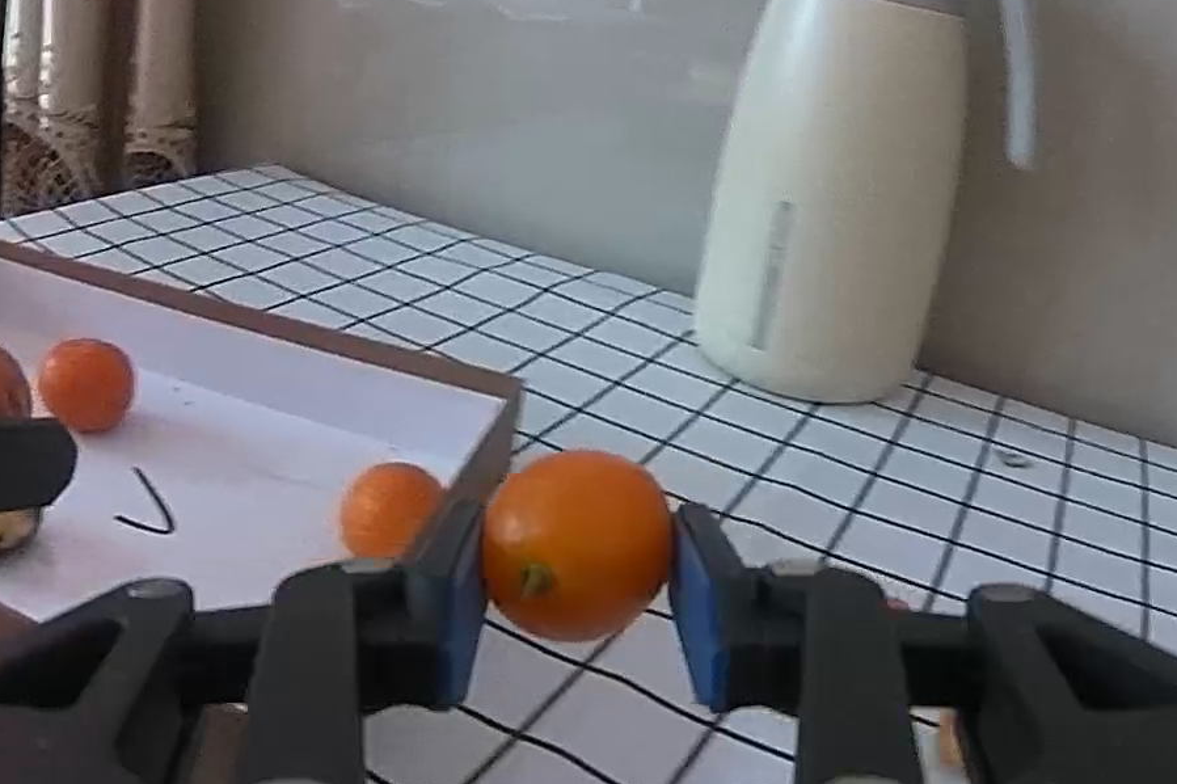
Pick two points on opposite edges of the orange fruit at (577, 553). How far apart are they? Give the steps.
True size ≈ 2.7 cm
Endpoints: (577, 450), (577, 640)
Size in the image = 640 − 450 = 190 px
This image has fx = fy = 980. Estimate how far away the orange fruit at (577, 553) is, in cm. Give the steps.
Distance from the camera = focal length × true size ÷ size in the image = 980 × 2.7 ÷ 190 = 13.9 cm
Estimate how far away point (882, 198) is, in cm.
47.4
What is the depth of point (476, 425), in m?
0.40
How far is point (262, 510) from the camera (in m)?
0.35
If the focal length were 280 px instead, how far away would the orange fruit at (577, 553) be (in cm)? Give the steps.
Distance from the camera = focal length × true size ÷ size in the image = 280 × 2.7 ÷ 190 = 4.0 cm
